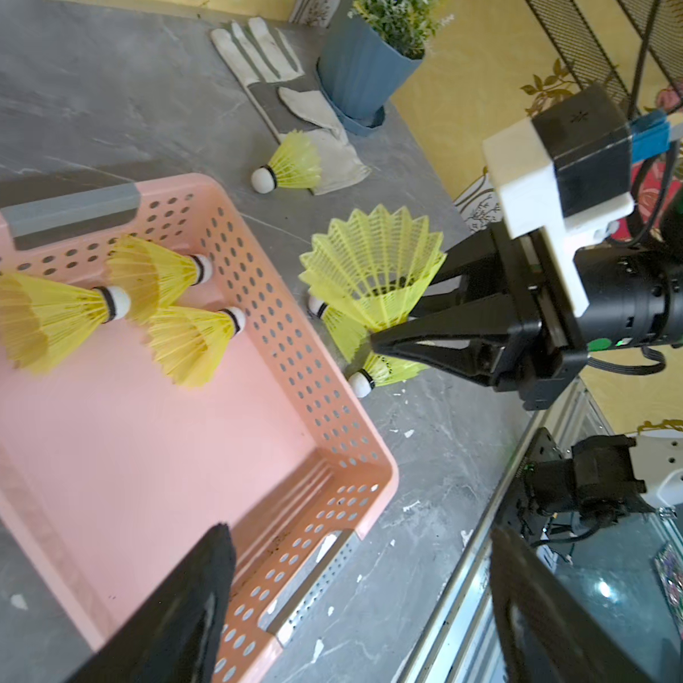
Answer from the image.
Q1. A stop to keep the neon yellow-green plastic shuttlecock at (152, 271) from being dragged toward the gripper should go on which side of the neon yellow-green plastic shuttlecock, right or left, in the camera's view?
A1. right

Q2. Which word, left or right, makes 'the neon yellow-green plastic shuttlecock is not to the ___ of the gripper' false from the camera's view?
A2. left

